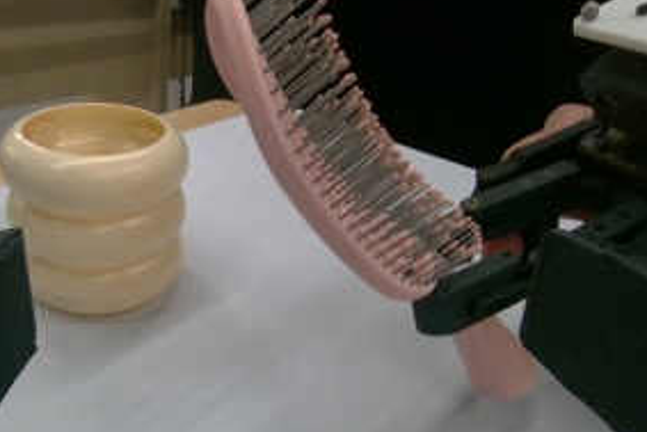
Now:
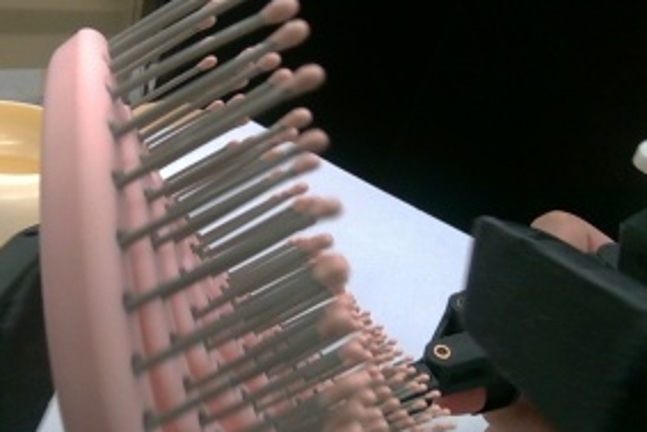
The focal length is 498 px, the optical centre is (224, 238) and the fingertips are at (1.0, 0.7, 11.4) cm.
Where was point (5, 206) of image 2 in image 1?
[101, 182]
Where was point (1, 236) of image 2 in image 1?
[102, 207]
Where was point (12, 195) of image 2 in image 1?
[105, 172]
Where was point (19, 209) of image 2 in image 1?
[110, 183]
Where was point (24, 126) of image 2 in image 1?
[102, 124]
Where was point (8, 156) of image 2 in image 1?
[91, 150]
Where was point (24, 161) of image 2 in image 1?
[105, 151]
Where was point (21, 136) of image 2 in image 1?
[100, 133]
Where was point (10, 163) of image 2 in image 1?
[97, 152]
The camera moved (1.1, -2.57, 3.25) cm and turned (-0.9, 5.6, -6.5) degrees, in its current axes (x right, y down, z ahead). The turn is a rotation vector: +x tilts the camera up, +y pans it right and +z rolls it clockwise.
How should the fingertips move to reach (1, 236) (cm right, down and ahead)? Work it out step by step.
Same point in image 1: (102, 207)
Lens distortion: small
With the camera's turn undone = (102, 207) rotated by (0.9, -5.6, 6.5) degrees = (54, 181)
Disparity in y = 181 - 236 = -55 px
Pixels from centre = 181 - 238 = -57 px
Depth = (focal length * move down - pixels from centre * move ahead) / disparity = (498 * (-2.57) - (-57) * 3.25) / (-55) = (-1279.86 - (-185.25)) / (-55) = -1094.61 / (-55) = 19.9 cm
Right of the camera = (x - centre x) * depth / focal length = (1 - 224) * 19.9 / 498 = -8.9 cm
Down from the camera = (y - centre y) * depth / focal length = (236 - 238) * 19.9 / 498 = -0.1 cm
Offset = (right, down, depth) - fingertips = (-8.9, -0.1, 19.9) - (1.0, 0.7, 11.4) = (-9.9, -0.8, 8.5) cm
Between the fingers? no
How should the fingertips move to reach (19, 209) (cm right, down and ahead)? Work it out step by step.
Same point in image 1: (110, 183)
Lens distortion: small
With the camera's turn undone = (110, 183) rotated by (0.9, -5.6, 6.5) degrees = (65, 158)
Disparity in y = 158 - 209 = -51 px
Pixels from centre = 158 - 238 = -80 px
Depth = (focal length * move down - pixels from centre * move ahead) / disparity = (498 * (-2.57) - (-80) * 3.25) / (-51) = (-1279.86 - (-260)) / (-51) = -1019.86 / (-51) = 20.0 cm
Right of the camera = (x - centre x) * depth / focal length = (19 - 224) * 20.0 / 498 = -8.2 cm
Down from the camera = (y - centre y) * depth / focal length = (209 - 238) * 20.0 / 498 = -1.2 cm
Offset = (right, down, depth) - fingertips = (-8.2, -1.2, 20.0) - (1.0, 0.7, 11.4) = (-9.2, -1.9, 8.6) cm
Between the fingers? no
